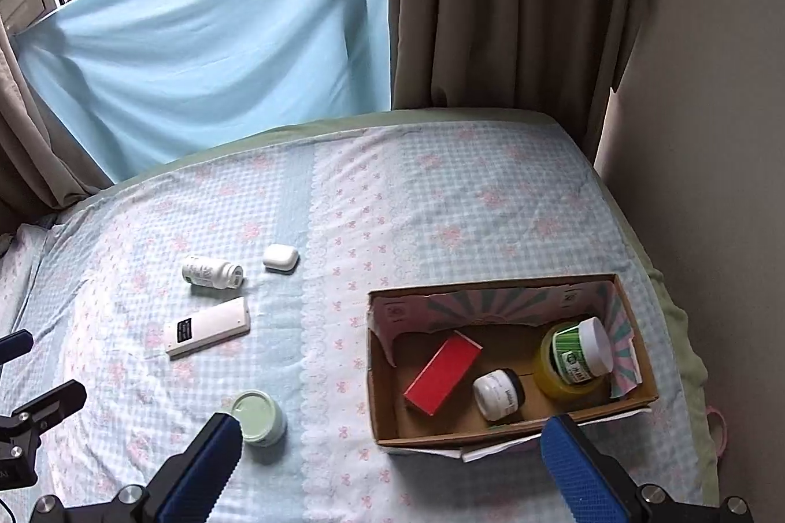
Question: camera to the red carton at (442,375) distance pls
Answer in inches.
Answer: About 15.9 inches from the camera.

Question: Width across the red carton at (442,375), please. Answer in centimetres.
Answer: Maybe 4.4 centimetres.

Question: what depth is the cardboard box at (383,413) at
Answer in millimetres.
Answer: 369 millimetres from the camera.

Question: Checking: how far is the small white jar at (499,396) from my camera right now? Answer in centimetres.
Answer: 37.3 centimetres, roughly.

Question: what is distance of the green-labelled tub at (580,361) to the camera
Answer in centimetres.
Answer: That's 35.2 centimetres.

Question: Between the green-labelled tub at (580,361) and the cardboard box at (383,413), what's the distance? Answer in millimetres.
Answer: It comes to 225 millimetres.

